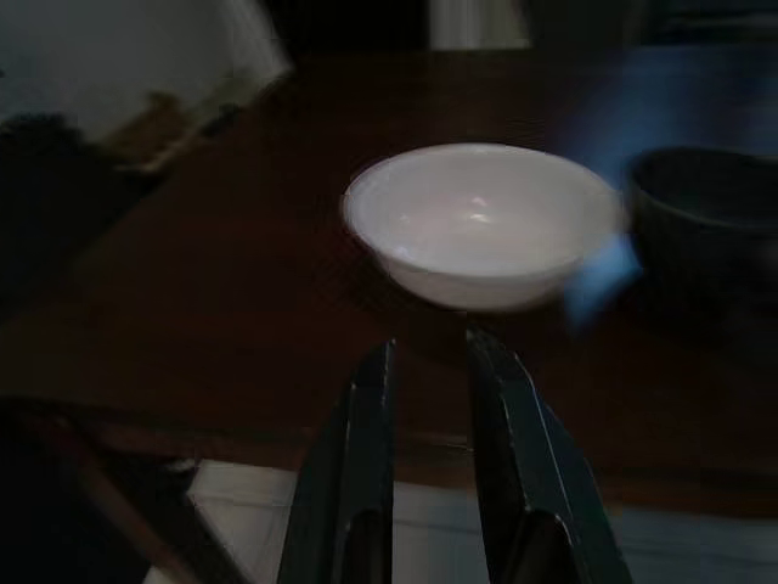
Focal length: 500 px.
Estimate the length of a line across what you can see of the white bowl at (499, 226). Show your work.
True span ~ 14.1 cm
Edge pixels: (350, 226), (619, 226)
Apparent span = 619 - 350 = 269 px
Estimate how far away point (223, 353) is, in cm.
27.0
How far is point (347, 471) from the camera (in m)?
0.069
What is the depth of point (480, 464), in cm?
8.0
